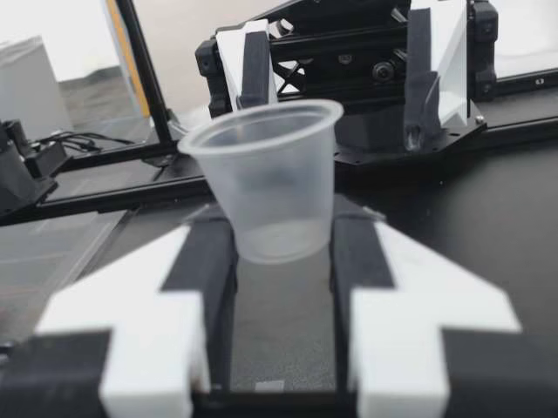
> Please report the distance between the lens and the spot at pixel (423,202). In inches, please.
Roughly 20.9 inches
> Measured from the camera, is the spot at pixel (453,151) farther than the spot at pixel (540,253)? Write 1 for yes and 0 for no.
1
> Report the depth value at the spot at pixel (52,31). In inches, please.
Roughly 161.7 inches
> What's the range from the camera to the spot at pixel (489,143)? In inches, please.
Roughly 23.1 inches
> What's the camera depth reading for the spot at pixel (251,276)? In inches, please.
Roughly 18.9 inches
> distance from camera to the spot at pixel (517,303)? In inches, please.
Roughly 14.6 inches
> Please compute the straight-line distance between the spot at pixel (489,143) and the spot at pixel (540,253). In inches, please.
Roughly 8.0 inches
